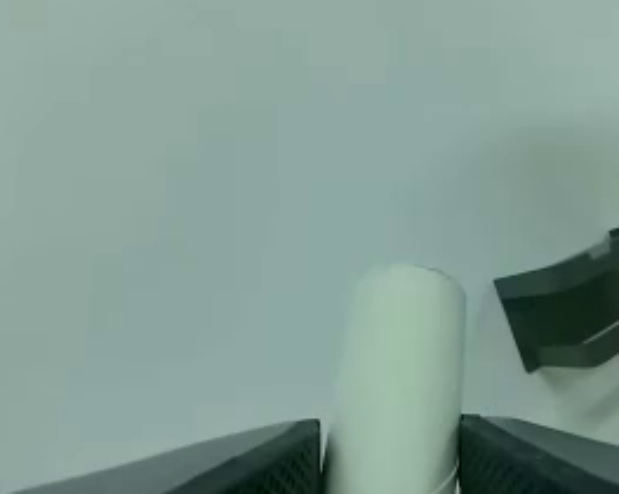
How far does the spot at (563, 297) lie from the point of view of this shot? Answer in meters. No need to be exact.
0.29 meters.
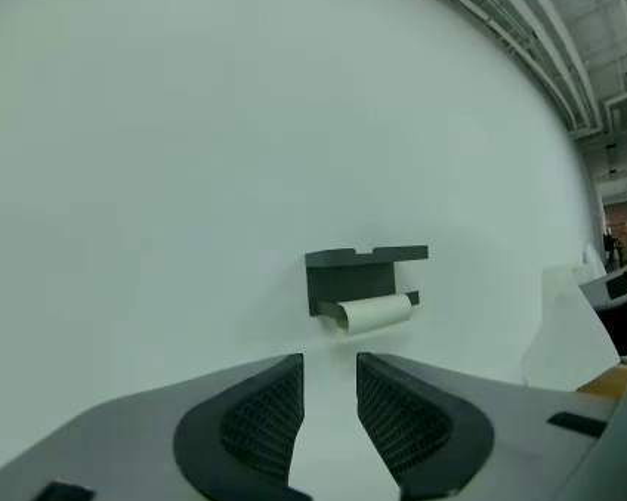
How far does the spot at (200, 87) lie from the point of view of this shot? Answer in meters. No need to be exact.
0.32 meters.
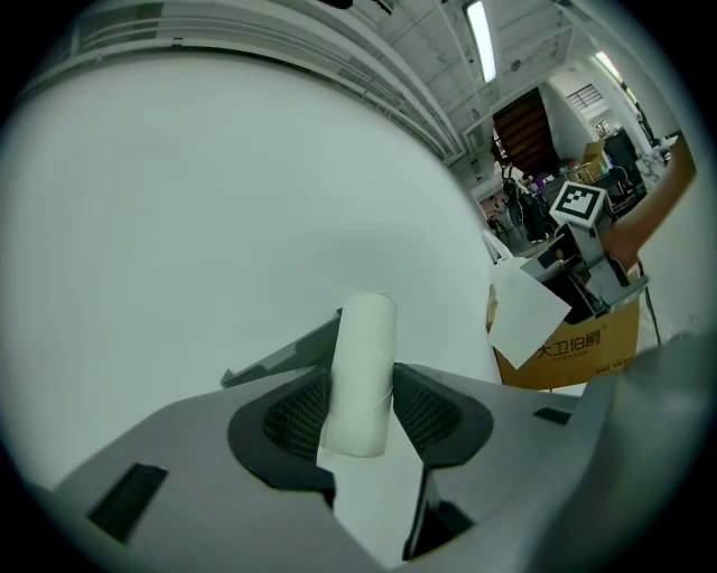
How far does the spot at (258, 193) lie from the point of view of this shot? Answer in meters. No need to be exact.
0.24 meters.
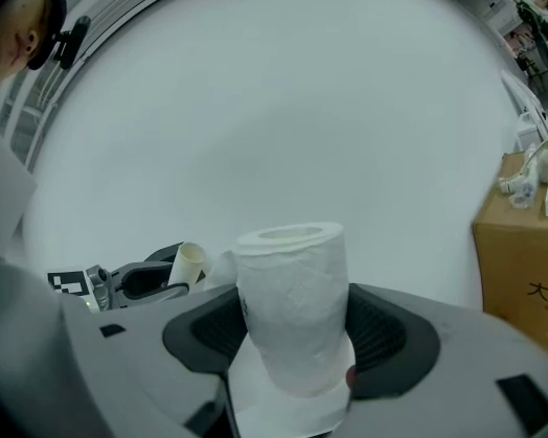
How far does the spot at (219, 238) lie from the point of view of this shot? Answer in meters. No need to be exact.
0.35 meters.
